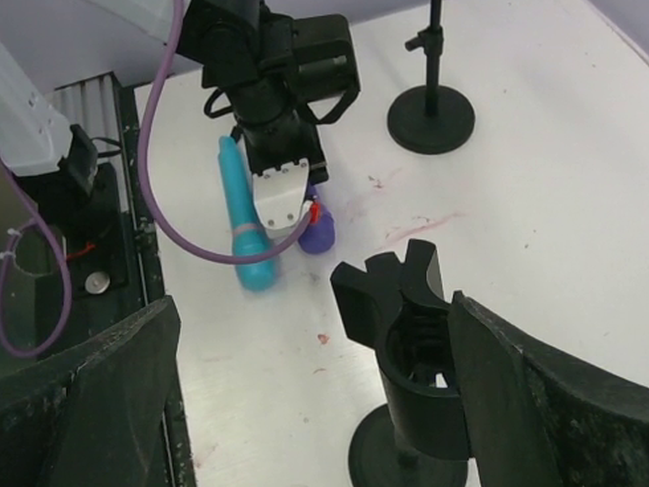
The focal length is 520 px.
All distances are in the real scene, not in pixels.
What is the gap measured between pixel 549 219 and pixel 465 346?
0.526 meters

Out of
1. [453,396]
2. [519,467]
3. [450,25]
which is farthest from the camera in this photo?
[450,25]

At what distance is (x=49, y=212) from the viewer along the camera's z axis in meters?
0.580

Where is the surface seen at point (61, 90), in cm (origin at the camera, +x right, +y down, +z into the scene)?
(-41.3, -24.0, 81.9)

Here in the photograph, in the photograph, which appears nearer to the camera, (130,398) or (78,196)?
(130,398)

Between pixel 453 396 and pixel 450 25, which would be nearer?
pixel 453 396

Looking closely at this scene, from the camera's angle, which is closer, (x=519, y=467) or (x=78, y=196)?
(x=519, y=467)

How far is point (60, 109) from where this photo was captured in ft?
2.603

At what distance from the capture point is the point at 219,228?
64.9cm

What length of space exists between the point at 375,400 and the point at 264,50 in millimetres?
343

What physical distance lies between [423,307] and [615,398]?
0.142 m

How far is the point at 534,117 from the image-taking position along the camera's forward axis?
0.683m

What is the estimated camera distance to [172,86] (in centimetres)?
79.6

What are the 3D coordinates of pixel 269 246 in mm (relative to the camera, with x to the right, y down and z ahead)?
(-62, 4, 593)

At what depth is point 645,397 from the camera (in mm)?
76

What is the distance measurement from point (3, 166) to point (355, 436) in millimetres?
443

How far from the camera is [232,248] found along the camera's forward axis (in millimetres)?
600

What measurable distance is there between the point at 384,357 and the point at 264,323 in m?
0.385

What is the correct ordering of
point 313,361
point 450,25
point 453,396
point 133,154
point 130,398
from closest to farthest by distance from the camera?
point 130,398, point 453,396, point 313,361, point 133,154, point 450,25

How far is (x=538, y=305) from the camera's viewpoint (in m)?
0.549

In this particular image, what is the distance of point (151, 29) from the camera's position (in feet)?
1.303

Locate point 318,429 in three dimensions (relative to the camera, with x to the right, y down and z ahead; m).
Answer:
(-0.006, 0.183, 0.511)

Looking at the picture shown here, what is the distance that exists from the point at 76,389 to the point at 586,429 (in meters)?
0.081
